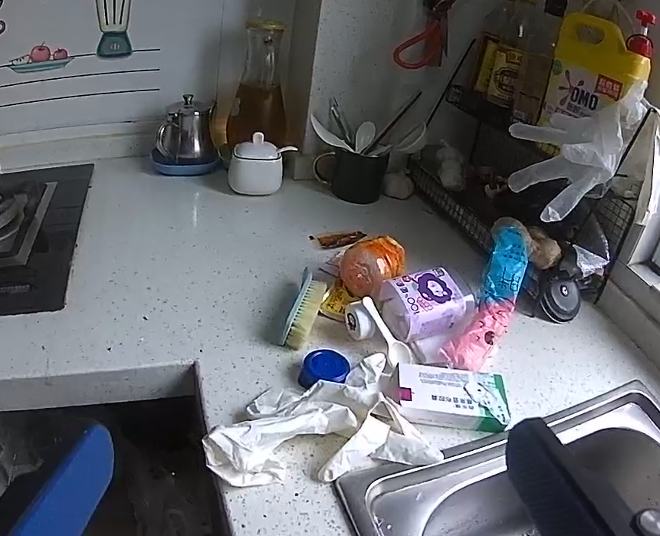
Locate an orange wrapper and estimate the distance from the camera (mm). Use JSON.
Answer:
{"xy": [373, 258], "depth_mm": 498}

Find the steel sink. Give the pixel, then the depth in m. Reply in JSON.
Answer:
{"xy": [500, 531], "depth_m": 0.311}

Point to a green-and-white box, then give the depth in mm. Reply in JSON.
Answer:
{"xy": [454, 396], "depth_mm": 390}

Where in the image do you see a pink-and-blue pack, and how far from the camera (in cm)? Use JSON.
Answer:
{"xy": [492, 291], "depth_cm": 49.4}

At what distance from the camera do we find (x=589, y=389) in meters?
0.452

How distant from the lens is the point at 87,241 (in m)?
0.554

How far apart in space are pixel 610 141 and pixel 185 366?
511 mm

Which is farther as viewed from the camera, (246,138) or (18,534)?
(246,138)

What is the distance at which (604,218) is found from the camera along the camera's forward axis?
0.575m

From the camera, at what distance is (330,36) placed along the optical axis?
68.1 cm

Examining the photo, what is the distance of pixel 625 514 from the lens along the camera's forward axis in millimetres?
66

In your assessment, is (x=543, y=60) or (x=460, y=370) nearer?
(x=460, y=370)

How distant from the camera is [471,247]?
2.242 feet

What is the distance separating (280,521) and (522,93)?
62.0 cm

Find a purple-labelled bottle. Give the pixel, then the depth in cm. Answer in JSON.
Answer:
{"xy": [423, 300], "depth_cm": 45.8}

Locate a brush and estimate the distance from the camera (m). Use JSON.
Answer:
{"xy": [300, 308], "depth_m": 0.453}

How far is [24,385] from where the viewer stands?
361mm

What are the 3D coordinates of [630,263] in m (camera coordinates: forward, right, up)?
(0.559, 0.421, 0.010)

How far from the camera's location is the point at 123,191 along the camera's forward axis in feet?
2.249

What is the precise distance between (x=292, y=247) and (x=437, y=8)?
44.7cm

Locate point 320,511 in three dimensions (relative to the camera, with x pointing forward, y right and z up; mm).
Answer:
(307, -5, -176)

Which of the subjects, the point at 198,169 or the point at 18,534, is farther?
the point at 198,169

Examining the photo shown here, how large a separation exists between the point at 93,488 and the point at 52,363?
358 mm
